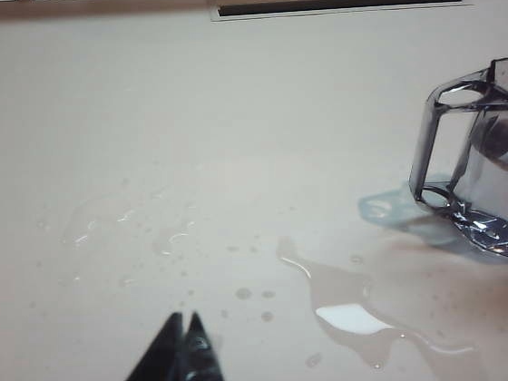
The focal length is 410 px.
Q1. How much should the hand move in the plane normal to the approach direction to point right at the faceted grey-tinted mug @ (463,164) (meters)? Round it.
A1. right by 0.15 meters / down by 0.04 meters

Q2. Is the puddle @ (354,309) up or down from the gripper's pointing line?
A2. down

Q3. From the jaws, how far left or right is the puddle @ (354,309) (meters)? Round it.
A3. right by 0.08 meters

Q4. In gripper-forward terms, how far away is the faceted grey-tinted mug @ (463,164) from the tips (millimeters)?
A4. around 156 millimeters

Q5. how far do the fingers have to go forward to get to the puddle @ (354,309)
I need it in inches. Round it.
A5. around 4 inches

